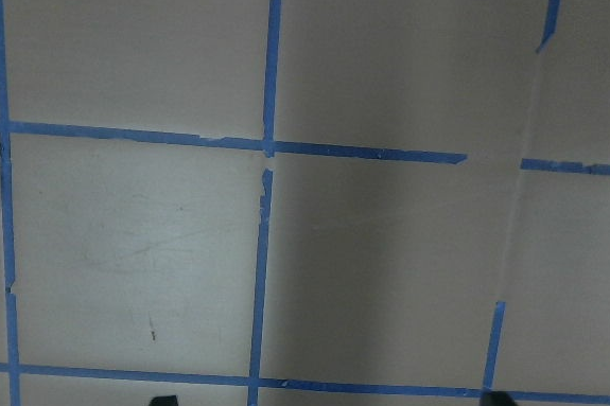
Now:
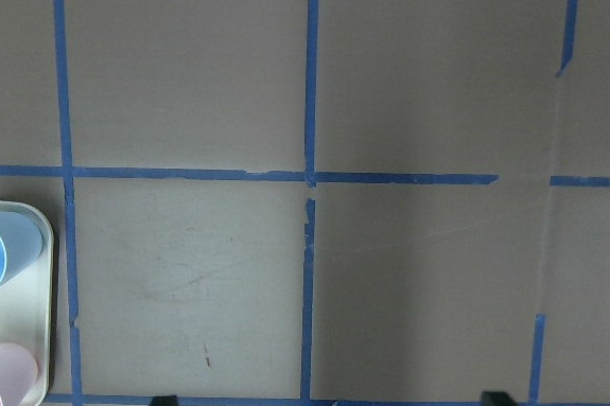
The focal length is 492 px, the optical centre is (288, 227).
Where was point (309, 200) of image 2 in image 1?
[266, 171]
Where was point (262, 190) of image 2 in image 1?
[216, 157]
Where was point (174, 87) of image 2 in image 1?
[123, 38]
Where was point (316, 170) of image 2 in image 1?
[275, 139]
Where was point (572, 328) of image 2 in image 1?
[531, 316]
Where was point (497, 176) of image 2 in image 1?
[465, 156]
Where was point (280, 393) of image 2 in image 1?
[228, 371]
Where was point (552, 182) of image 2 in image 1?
[523, 165]
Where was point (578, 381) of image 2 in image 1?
[534, 370]
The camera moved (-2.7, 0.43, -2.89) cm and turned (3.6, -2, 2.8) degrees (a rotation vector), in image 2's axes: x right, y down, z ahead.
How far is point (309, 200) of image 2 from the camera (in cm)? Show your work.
In image 1: (266, 171)
Lens distortion: small
Without the rotation = (266, 171) rotated by (-3.6, 2, -2.8) degrees = (281, 203)
Disparity in x = 281 - 309 = -28 px
Pixels from centre = 281 - 288 = -7 px
Depth = (focal length × move right - pixels from centre × move ahead) / disparity = (492 × (-2.7) - (-7) × (-2.89)) / (-28) = (-1328.4 - 20.23) / (-28) = -1348.63 / (-28) = 48.2 cm
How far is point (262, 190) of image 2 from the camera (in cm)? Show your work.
In image 1: (216, 157)
Lens distortion: small
Without the rotation = (216, 157) rotated by (-3.6, 2, -2.8) degrees = (231, 192)
Disparity in x = 231 - 262 = -31 px
Pixels from centre = 231 - 288 = -57 px
Depth = (focal length × move right - pixels from centre × move ahead) / disparity = (492 × (-2.7) - (-57) × (-2.89)) / (-31) = (-1328.4 - 164.73) / (-31) = -1493.13 / (-31) = 48.2 cm
